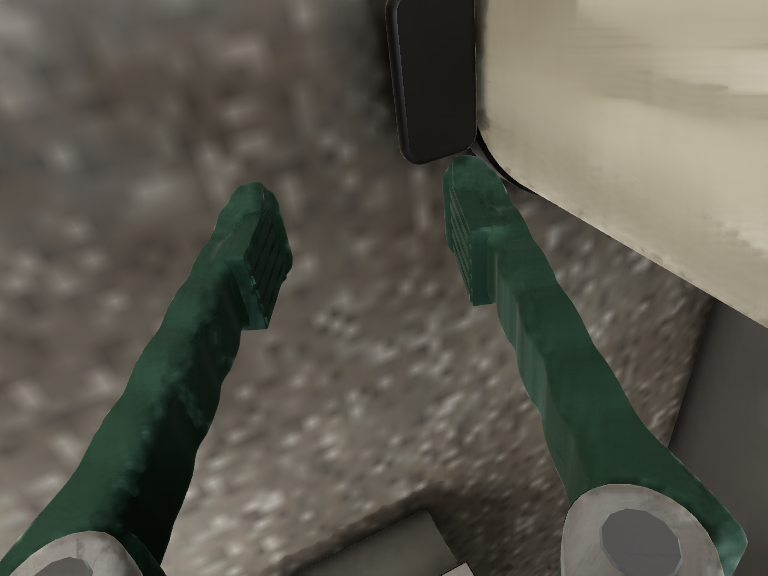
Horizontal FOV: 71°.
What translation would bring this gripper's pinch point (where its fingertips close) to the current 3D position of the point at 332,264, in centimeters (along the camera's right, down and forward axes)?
(-3.0, 0.6, 20.7)

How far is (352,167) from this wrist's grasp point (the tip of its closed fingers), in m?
0.184

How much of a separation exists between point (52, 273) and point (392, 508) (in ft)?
1.364

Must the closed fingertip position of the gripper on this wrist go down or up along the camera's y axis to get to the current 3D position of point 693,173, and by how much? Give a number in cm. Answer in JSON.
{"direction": "up", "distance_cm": 2.0}

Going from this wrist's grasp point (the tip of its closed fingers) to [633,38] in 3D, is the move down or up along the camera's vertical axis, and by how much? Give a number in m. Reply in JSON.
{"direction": "up", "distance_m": 0.075}

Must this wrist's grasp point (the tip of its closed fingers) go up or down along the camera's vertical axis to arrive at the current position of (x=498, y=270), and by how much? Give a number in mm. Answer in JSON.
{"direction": "down", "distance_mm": 19}

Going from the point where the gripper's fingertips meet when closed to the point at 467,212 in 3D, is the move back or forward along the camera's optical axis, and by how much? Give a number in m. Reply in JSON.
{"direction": "back", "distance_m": 0.032}

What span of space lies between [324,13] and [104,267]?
193mm

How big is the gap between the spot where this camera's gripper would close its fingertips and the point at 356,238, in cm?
20.5

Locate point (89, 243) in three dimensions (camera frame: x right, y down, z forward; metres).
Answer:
(-0.168, -0.025, 0.305)

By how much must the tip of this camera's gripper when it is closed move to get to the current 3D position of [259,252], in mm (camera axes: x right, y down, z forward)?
(-29, 13, -23)

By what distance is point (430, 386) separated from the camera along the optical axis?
1.631 ft

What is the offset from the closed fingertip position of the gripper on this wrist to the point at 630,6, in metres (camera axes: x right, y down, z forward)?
(0.103, -0.087, 0.034)

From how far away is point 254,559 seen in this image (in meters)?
0.519

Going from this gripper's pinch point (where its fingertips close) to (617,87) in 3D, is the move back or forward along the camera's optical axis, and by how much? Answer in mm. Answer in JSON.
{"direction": "forward", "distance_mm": 45}

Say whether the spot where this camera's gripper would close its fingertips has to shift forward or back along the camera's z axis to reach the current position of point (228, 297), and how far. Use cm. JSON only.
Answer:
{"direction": "back", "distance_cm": 3.5}

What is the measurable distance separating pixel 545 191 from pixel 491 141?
4.7 cm

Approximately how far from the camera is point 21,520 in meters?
0.382

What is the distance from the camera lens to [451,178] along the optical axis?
16.0 cm

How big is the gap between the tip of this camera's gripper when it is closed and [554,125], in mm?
140
